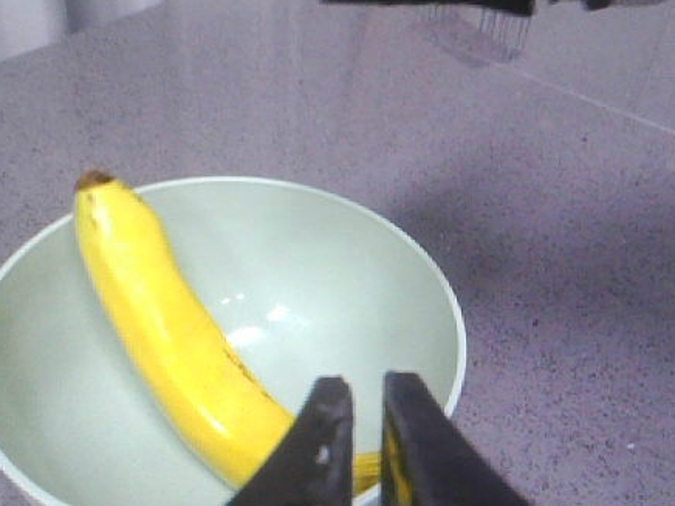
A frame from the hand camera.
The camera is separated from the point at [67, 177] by 530 mm.
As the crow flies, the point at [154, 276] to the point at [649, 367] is 292 mm.
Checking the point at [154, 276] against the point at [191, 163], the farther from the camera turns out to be the point at [191, 163].
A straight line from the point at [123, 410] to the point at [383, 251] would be 145 mm long.
